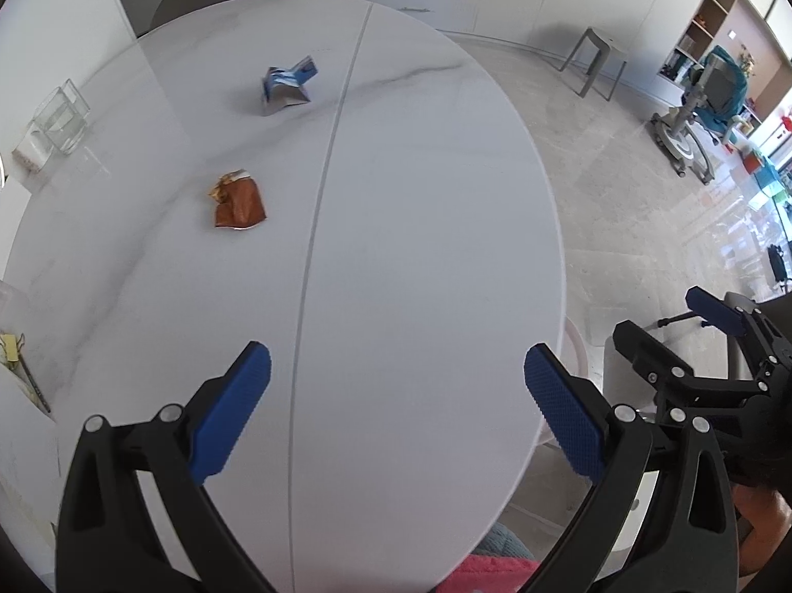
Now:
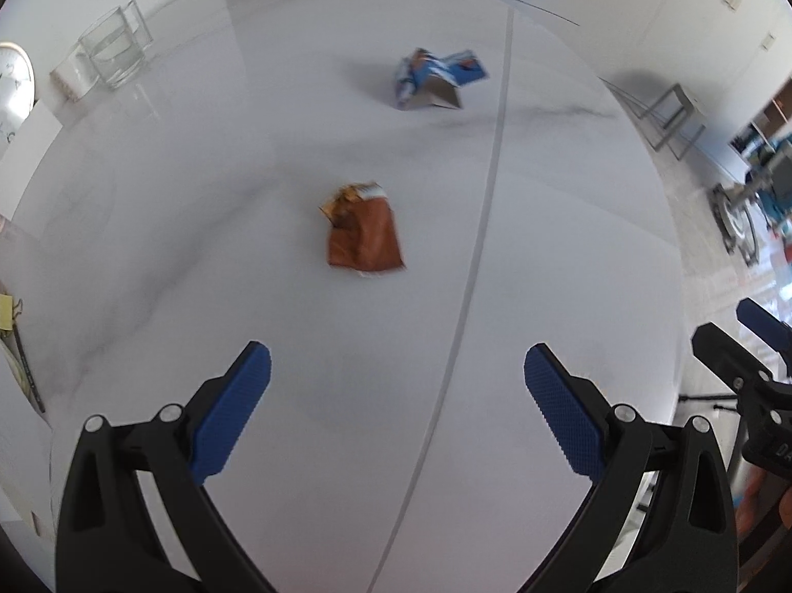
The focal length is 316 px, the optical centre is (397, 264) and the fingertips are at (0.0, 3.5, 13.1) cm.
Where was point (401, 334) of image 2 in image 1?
[267, 263]
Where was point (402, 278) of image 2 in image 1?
[266, 226]
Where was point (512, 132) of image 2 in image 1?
[351, 106]
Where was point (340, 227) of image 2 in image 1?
[223, 203]
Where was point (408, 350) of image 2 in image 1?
[272, 274]
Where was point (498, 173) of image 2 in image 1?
[335, 140]
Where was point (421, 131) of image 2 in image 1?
[280, 127]
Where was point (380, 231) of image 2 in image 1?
[248, 198]
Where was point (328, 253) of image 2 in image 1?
[215, 221]
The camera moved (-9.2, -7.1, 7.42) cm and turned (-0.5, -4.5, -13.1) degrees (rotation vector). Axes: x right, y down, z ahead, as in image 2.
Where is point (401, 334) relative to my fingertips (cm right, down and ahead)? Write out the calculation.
In image 1: (267, 263)
Lens distortion: too large to triangulate
Depth ≈ 19.7 cm
Right of the camera = (x - centre x) · depth / focal length = (401 - 397) · 19.7 / 316 = 0.2 cm
Down from the camera = (y - centre y) · depth / focal length = (334 - 264) · 19.7 / 316 = 4.4 cm
From the fingertips = (right, down, depth) - fingertips = (0.2, 4.4, 19.7) - (0.0, 3.5, 13.1) = (0.2, 0.9, 6.6) cm
Between the fingers? no
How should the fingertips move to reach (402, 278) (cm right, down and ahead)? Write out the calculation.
In image 1: (266, 226)
Lens distortion: too large to triangulate
Depth ≈ 21.0 cm
Right of the camera = (x - centre x) · depth / focal length = (402 - 397) · 21.0 / 316 = 0.3 cm
Down from the camera = (y - centre y) · depth / focal length = (278 - 264) · 21.0 / 316 = 0.9 cm
From the fingertips = (right, down, depth) - fingertips = (0.3, 0.9, 21.0) - (0.0, 3.5, 13.1) = (0.3, -2.6, 7.9) cm
Between the fingers? no
